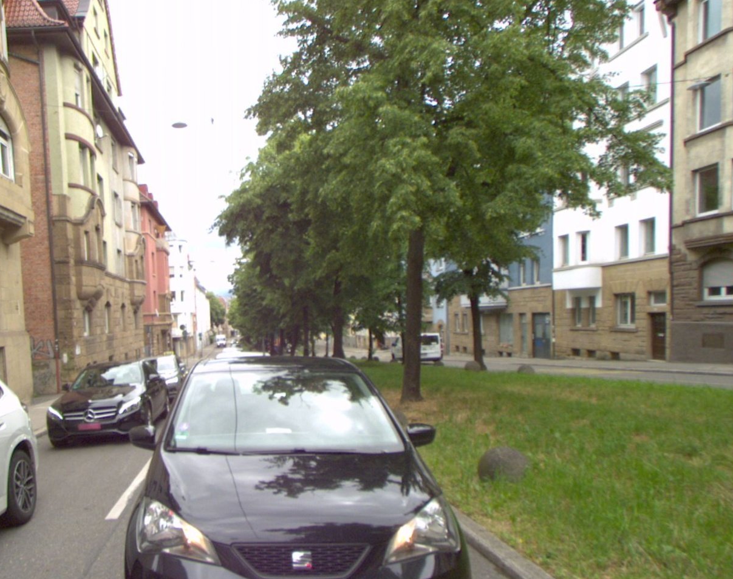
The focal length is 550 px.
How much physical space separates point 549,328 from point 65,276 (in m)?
27.9

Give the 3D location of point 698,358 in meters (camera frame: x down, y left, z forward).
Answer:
(2.93, -12.35, 26.02)

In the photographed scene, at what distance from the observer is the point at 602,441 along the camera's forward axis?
7.49m

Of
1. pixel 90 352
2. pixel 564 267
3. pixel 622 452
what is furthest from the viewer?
pixel 564 267

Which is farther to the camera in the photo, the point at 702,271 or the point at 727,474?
the point at 702,271

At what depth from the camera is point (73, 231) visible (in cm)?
2084

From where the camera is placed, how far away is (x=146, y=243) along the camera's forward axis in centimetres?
3545

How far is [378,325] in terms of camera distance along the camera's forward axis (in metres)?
33.0

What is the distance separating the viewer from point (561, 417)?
386 inches

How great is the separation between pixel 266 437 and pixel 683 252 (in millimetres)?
25965

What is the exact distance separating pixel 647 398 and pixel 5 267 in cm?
1580

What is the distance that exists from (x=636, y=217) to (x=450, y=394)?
1958cm

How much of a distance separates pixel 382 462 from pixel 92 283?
71.4 feet

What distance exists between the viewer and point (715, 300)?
84.7 feet

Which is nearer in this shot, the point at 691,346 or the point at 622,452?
the point at 622,452

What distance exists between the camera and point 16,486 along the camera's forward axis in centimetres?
429

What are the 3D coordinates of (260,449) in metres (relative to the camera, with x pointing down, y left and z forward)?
(1.36, 0.94, 4.55)

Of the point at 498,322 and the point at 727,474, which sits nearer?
the point at 727,474

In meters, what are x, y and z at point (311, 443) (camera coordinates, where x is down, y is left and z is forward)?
(1.04, 0.41, 3.69)

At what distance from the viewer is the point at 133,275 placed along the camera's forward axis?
32827 mm

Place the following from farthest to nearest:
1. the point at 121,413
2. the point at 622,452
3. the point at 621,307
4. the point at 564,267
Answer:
1. the point at 564,267
2. the point at 621,307
3. the point at 121,413
4. the point at 622,452

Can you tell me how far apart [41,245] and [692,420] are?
2077 cm

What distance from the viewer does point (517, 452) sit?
718 centimetres
